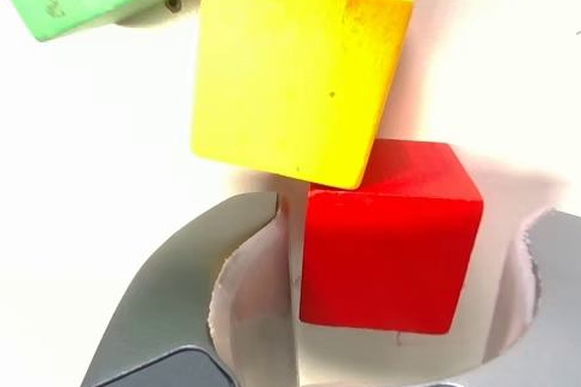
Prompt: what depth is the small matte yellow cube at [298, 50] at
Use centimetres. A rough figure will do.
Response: 9 centimetres

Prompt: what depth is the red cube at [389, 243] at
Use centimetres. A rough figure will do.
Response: 11 centimetres

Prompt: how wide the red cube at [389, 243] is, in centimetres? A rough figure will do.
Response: 4 centimetres

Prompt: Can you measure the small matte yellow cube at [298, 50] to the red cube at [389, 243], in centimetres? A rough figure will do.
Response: 5 centimetres

